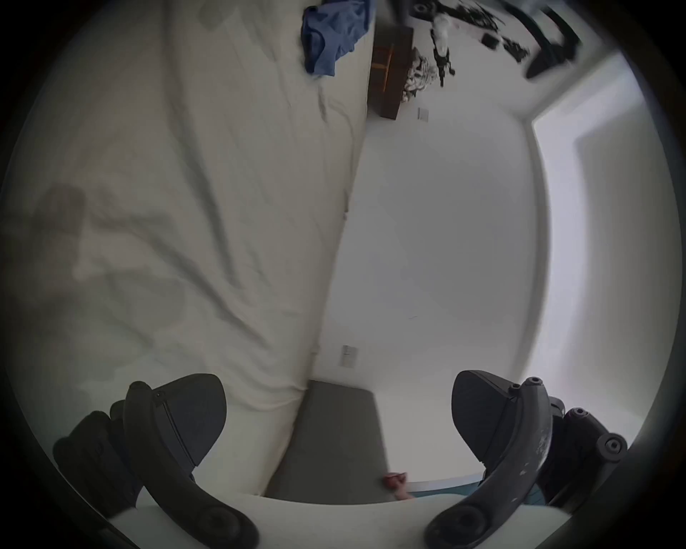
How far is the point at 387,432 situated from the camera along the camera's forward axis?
41.21 inches

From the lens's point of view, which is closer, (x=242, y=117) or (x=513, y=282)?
(x=242, y=117)

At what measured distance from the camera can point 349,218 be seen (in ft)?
4.692

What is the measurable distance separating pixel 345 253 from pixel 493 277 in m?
1.201

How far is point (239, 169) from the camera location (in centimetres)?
17.2

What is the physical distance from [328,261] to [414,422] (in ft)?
4.134

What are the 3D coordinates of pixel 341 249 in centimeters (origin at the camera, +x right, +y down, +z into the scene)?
(-1.0, -18.1, 143.4)

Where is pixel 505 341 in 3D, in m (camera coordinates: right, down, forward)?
(1.403, 0.576, 1.322)

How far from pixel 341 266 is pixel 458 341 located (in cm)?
107.3

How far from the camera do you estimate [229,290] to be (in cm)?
20.4

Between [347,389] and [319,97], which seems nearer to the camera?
[319,97]

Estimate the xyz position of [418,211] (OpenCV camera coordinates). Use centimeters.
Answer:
(55.7, -46.8, 138.8)

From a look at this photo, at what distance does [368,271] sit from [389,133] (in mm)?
1175

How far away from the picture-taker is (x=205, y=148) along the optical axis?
0.118 m

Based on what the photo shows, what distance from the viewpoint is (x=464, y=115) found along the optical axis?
4.378 feet

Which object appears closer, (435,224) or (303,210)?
(303,210)

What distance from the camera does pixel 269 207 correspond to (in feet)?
0.842

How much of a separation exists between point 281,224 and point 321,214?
26.1cm

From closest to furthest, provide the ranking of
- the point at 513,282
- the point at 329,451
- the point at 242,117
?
1. the point at 242,117
2. the point at 329,451
3. the point at 513,282

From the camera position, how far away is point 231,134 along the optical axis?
0.141 m

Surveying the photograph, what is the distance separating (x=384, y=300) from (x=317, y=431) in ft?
3.119

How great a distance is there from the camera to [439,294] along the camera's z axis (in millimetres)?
1377

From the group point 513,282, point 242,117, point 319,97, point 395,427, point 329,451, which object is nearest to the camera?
point 242,117
